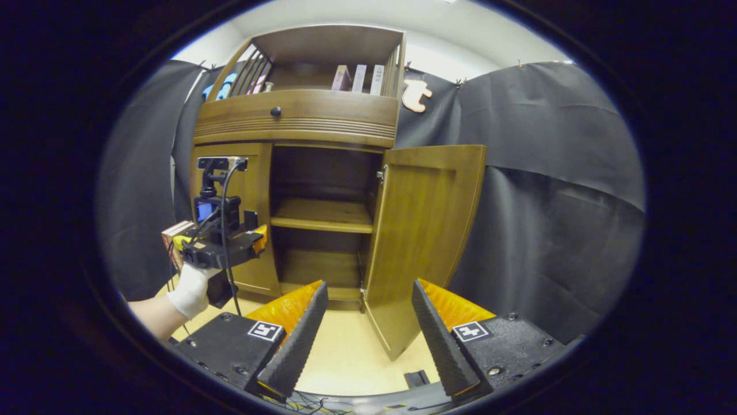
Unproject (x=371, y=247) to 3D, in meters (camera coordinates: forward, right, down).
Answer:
(0.489, 0.003, 0.109)

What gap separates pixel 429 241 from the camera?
219 millimetres

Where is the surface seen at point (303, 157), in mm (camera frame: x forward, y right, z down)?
(750, -300, -279)

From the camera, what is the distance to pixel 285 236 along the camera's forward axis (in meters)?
0.832

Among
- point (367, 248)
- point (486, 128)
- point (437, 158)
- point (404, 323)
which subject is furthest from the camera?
point (486, 128)

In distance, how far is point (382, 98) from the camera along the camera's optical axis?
363mm

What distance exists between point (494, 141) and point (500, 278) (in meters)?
0.745

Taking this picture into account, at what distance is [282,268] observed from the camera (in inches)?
25.93

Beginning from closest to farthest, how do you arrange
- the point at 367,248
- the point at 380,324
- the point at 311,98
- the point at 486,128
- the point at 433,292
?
the point at 433,292, the point at 311,98, the point at 380,324, the point at 367,248, the point at 486,128

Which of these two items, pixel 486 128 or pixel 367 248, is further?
pixel 486 128

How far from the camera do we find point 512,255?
1.982 feet

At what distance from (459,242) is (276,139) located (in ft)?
1.405

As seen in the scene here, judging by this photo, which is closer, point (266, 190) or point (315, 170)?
point (266, 190)

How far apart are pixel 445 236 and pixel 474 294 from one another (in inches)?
34.61

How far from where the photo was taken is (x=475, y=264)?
816 mm

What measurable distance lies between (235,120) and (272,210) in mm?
338

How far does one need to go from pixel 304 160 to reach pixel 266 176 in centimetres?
41.2

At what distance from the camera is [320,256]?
2.689 ft

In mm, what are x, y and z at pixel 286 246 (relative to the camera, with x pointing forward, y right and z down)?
(842, -422, 199)

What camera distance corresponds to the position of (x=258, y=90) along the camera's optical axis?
1.743ft

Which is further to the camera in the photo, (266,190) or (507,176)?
(507,176)

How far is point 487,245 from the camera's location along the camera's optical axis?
2.495ft

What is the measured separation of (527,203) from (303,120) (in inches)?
34.06
